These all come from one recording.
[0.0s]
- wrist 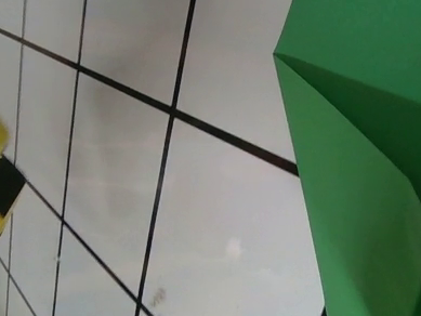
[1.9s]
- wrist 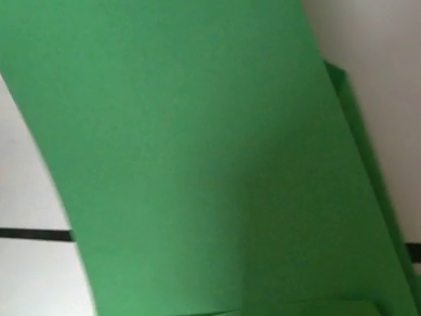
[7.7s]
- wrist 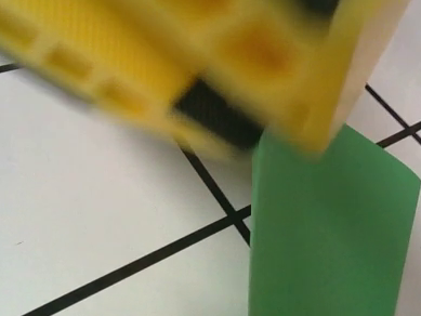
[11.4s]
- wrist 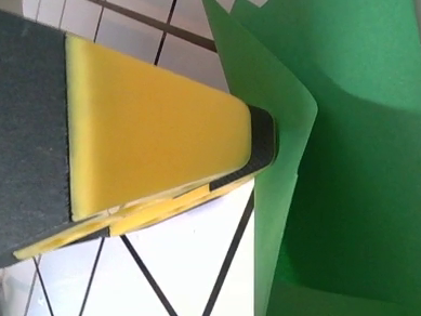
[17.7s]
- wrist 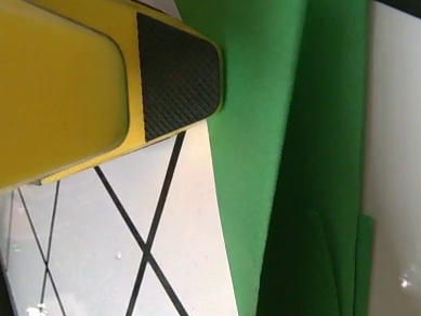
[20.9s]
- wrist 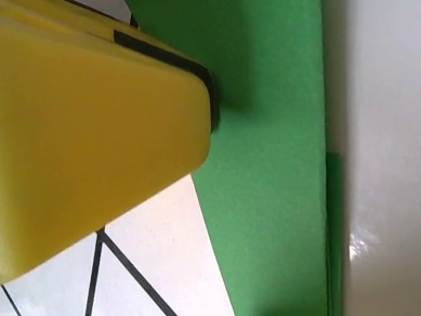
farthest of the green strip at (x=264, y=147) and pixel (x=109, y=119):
the green strip at (x=264, y=147)
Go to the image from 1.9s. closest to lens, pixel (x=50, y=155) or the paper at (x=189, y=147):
the paper at (x=189, y=147)
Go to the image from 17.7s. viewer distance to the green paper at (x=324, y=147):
3 in
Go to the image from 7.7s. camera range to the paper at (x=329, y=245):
6 in
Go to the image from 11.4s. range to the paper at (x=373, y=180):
4 in
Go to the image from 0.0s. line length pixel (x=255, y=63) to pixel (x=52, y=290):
10 in
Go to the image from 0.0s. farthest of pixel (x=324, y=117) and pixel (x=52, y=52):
pixel (x=52, y=52)
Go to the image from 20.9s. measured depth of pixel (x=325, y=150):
3 in
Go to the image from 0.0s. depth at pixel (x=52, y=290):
12 in
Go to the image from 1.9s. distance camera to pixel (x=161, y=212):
4 in
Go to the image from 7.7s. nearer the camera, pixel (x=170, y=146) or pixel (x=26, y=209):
pixel (x=26, y=209)
